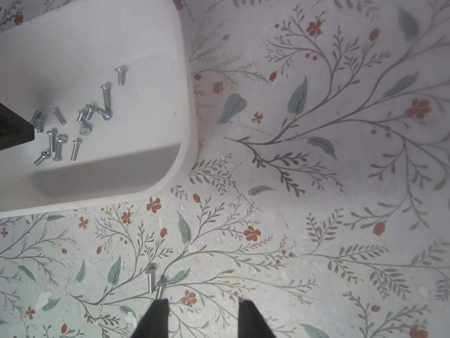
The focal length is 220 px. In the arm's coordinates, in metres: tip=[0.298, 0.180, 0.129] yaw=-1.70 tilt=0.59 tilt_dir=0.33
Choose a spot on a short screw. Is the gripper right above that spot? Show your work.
Short screw: pixel (76, 142)
Where the gripper would land: (237, 254)
Offset right in the picture ~ -0.187 m
Offset up in the picture ~ 0.110 m
Picture right, in the arm's axes = (cos(yaw), sin(yaw)) = (cos(-1.70), sin(-1.70)) = (-0.129, -0.992)
Picture up, in the arm's axes = (-sin(yaw), cos(yaw)) = (0.992, -0.129)
Move = offset right * picture right + offset up * picture up = -0.187 * (-0.129, -0.992) + 0.110 * (0.992, -0.129) = (0.133, 0.171) m
Target = tip + move = (0.298, 0.180) + (0.133, 0.171) = (0.431, 0.351) m
Distance to move = sqrt(0.133**2 + 0.171**2) = 0.217 m
Lined up (within 0.02 m)? 0.217 >= 0.02, so no
